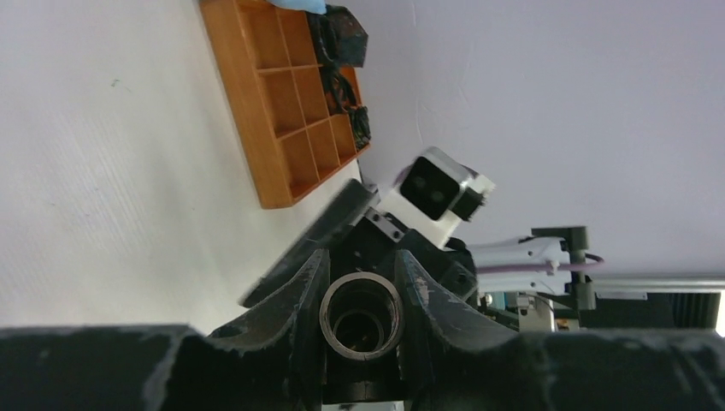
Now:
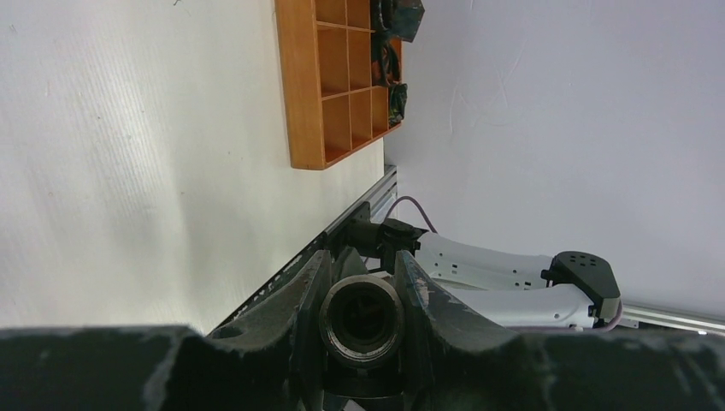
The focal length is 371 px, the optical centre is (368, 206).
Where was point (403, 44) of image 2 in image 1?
[356, 69]
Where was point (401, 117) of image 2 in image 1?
[367, 139]
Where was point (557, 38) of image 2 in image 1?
[502, 36]
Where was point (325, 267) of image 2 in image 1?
on the gripper
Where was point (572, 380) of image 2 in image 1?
on the gripper
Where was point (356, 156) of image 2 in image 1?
[328, 184]
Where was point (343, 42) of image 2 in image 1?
[291, 82]
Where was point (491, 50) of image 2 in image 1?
[442, 59]
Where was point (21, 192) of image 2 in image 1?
out of view
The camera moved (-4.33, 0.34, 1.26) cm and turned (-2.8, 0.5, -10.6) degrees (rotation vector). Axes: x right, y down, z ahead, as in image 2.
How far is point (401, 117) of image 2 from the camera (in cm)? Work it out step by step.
Match in image 1: (367, 139)
Lens distortion: small
With the camera's turn undone = (367, 139) rotated by (2.8, -0.5, 10.6) degrees = (378, 121)
Shift in x = 378 - 401 = -23 px
Pixels from centre = 378 - 368 = 10 px
Depth = (focal length * move right - pixels from centre * move ahead) / shift = (371 * (-4.33) - 10 * 1.26) / (-23) = (-1606.43 - 12.6) / (-23) = -1619.03 / (-23) = 70.4 cm
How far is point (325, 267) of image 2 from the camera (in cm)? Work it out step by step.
Match in image 1: it moves with the camera, so can't triangulate
Depth by eye ≈ 11.8 cm
